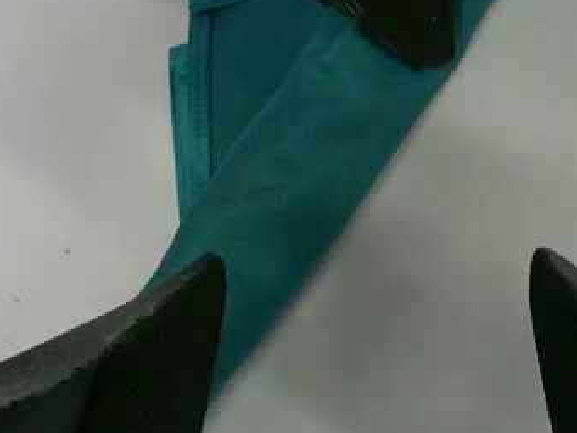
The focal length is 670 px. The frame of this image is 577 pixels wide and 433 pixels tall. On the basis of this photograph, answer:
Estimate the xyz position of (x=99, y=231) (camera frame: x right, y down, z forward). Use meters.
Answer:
(-0.067, 0.005, 0.252)

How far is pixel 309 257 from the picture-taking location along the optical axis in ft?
0.66

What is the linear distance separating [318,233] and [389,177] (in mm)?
27

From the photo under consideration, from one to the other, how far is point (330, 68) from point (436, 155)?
0.04 metres

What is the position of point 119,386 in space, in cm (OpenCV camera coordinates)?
(-2.3, 2.3, 9.6)

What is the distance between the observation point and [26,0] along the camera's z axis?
0.967 ft

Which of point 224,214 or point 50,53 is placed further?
point 50,53

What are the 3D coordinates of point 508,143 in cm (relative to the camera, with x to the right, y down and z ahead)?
(6.3, -2.1, 18.3)

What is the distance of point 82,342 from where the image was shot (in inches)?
3.97

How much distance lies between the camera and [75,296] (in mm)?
252

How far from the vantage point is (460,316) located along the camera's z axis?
182mm

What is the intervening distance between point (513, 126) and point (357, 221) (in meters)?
0.05

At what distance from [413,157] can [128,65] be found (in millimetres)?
123

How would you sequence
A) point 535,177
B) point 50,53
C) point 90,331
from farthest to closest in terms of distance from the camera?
point 50,53, point 535,177, point 90,331

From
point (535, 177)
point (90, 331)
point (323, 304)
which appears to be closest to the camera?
point (90, 331)

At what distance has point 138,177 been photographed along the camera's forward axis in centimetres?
24.8

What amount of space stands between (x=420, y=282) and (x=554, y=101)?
6.4 cm

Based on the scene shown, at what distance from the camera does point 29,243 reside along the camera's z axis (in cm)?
26.8

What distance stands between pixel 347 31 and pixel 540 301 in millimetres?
92

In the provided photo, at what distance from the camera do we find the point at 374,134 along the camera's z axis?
19.2cm

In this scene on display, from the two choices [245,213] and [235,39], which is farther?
[235,39]

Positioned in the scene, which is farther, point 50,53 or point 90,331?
point 50,53

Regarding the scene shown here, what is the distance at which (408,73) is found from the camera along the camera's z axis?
18.8cm
